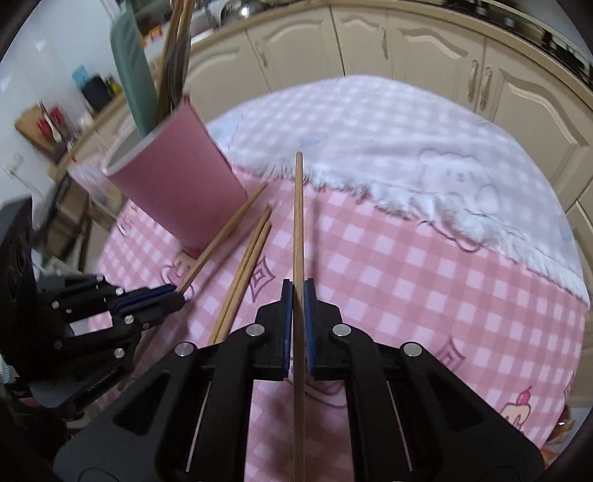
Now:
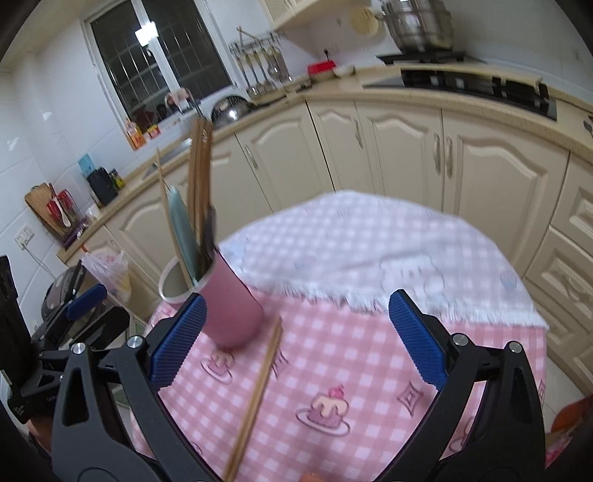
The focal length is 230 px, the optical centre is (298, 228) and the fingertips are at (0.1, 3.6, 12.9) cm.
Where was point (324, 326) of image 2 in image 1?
[334, 228]
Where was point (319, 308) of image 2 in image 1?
[328, 200]
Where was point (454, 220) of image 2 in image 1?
[506, 136]
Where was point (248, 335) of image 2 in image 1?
[221, 232]
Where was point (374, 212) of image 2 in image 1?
[410, 99]
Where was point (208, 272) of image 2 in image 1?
[162, 123]
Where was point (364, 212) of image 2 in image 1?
[396, 97]
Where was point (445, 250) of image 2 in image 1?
[499, 164]
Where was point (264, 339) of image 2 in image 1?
[244, 239]
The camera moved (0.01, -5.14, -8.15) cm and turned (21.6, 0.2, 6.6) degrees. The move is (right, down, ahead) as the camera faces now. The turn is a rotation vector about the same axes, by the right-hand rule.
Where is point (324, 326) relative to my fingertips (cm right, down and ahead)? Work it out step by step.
In image 1: (334, 228)
Lens distortion: too large to triangulate
Depth by eye ≈ 24.0 cm
Right of the camera ≈ 2.9 cm
Down from the camera ≈ 11.0 cm
From the fingertips = (right, down, depth) - fingertips = (2.9, 11.0, 24.0) - (0.1, 3.6, 12.9) = (2.8, 7.4, 11.1) cm
If I closed now, would that point be between the fingertips? no
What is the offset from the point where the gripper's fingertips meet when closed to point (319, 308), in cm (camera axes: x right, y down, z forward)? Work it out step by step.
In image 1: (328, 200)
Lens distortion: too large to triangulate
Depth by eye ≈ 26.0 cm
Right of the camera ≈ 2.4 cm
Down from the camera ≈ 9.5 cm
From the fingertips = (right, down, depth) - fingertips = (2.4, 9.5, 26.0) - (0.1, 3.6, 12.9) = (2.3, 5.9, 13.1) cm
If I closed now, would that point be between the fingertips? no
